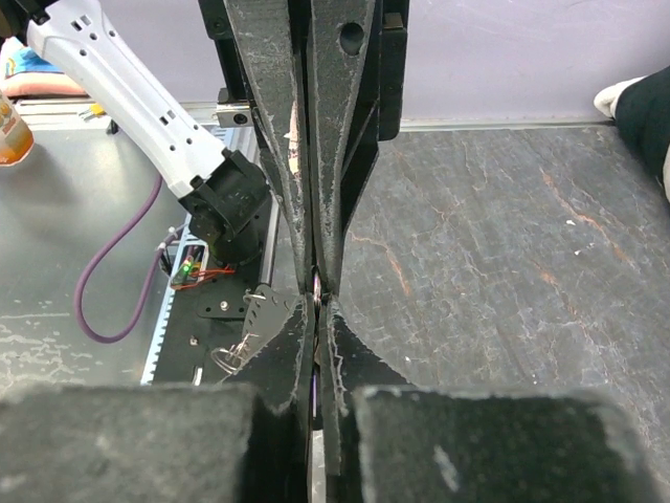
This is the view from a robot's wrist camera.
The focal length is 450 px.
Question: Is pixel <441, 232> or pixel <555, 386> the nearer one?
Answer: Pixel <555, 386>.

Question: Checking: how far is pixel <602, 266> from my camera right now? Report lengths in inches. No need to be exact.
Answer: 22 inches.

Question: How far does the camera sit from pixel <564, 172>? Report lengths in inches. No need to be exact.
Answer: 25 inches.

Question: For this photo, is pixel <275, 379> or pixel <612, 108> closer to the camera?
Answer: Pixel <275, 379>.

